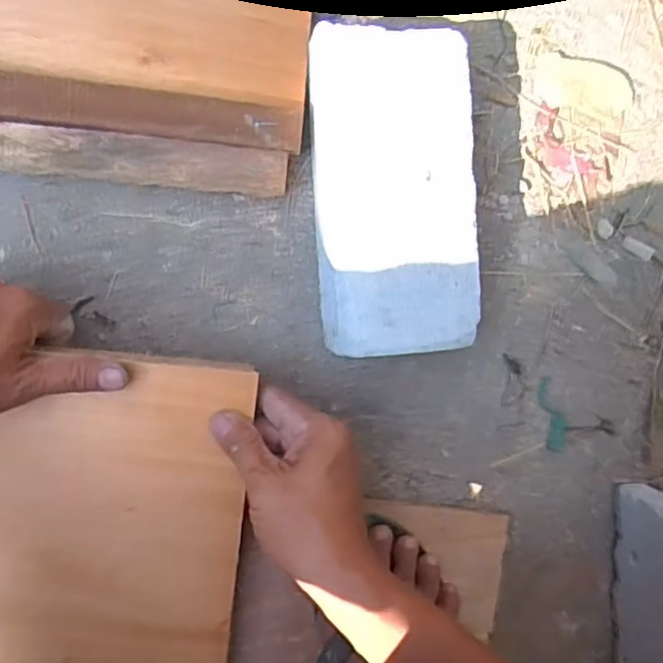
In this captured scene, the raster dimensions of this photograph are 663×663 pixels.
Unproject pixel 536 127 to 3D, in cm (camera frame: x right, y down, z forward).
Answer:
(15.8, -15.7, 49.9)

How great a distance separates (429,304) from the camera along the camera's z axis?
16.66 inches

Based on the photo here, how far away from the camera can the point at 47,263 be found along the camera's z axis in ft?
1.480

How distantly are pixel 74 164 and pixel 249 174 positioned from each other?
11.4cm

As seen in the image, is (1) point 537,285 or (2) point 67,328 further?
(1) point 537,285

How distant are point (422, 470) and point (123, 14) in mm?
387

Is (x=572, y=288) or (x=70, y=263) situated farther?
(x=572, y=288)

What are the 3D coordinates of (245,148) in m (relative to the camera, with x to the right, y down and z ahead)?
(-0.059, -0.125, 0.441)

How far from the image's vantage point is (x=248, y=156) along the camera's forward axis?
17.48 inches

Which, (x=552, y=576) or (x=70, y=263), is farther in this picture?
(x=552, y=576)

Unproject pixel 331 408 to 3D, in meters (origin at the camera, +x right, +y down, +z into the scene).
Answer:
(0.000, 0.059, 0.492)

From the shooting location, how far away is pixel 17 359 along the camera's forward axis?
363mm

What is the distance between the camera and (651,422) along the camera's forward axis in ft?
1.716

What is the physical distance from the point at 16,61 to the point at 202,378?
0.238 metres

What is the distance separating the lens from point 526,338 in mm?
509

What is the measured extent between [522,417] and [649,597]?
0.513 feet

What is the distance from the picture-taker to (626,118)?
508mm

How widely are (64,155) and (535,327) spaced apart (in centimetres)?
36.3

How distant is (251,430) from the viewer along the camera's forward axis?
403mm

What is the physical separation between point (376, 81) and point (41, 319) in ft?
0.876

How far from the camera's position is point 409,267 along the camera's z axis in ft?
1.376
